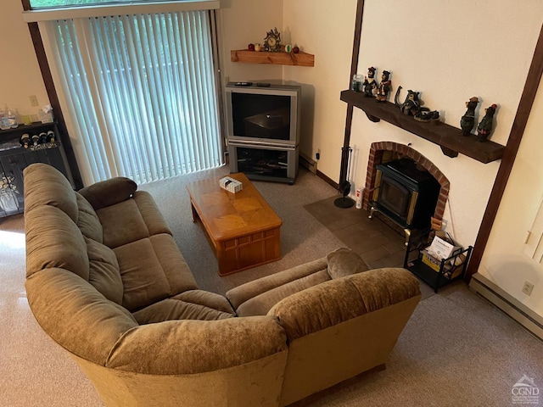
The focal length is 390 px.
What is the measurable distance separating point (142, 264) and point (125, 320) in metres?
1.05

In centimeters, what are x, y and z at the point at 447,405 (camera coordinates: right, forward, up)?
(107, 238, -123)

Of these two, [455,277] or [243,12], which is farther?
[243,12]

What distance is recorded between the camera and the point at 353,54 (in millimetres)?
3861

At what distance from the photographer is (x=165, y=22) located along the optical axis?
4.14m

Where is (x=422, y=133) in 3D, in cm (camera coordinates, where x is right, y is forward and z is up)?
(118, 308, 55)

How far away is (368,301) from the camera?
190cm

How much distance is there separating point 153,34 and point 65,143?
1501 mm

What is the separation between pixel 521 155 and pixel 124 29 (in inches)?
146

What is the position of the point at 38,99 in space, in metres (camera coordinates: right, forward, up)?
(-2.36, 3.98, 1.05)

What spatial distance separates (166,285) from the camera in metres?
2.64

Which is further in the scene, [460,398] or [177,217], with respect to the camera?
[177,217]

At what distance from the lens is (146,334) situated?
165 cm

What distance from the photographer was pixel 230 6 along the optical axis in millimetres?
4445

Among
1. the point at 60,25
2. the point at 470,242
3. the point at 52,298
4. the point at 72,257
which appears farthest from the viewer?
the point at 60,25

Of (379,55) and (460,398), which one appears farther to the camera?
(379,55)

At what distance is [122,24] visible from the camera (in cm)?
394

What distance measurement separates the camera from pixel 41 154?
13.1ft

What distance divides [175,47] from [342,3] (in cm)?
182

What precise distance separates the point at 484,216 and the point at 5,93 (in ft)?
14.6

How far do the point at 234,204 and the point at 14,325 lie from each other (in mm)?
1941

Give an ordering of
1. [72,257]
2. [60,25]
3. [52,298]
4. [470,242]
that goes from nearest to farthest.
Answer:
[52,298] < [72,257] < [470,242] < [60,25]

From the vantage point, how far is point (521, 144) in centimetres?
257
